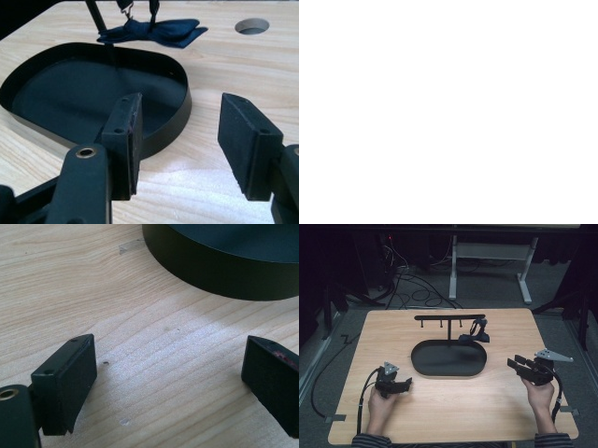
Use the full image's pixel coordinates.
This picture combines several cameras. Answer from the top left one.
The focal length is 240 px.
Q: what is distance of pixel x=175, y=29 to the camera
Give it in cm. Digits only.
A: 24.1
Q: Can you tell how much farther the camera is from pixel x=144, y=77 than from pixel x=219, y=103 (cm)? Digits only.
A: 6.3
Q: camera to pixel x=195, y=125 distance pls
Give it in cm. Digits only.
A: 25.7
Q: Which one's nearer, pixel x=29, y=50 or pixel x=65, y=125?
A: pixel x=65, y=125
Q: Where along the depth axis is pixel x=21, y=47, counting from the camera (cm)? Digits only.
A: 52.5
